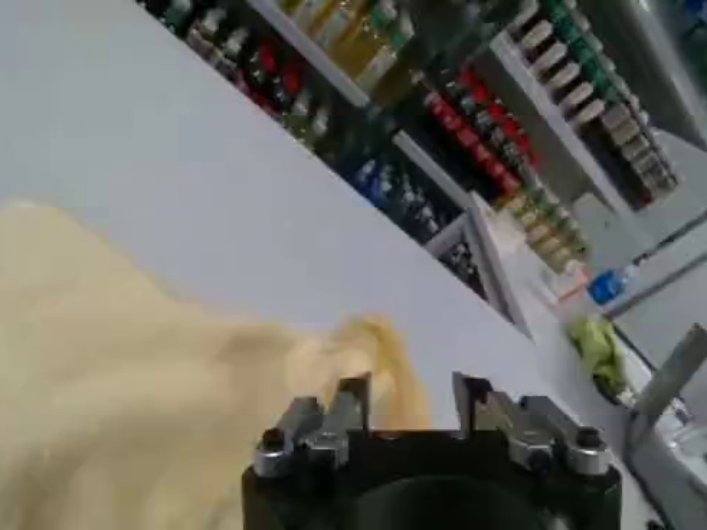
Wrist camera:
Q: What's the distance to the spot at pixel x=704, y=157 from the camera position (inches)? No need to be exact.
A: 73 inches
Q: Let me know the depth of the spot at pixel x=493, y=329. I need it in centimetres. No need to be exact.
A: 68 centimetres
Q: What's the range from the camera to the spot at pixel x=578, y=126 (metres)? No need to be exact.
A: 1.40 metres
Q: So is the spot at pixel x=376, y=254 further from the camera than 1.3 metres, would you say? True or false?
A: False
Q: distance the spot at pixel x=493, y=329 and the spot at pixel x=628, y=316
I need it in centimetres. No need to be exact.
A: 234 centimetres
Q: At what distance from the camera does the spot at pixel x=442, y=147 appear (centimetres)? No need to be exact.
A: 141 centimetres
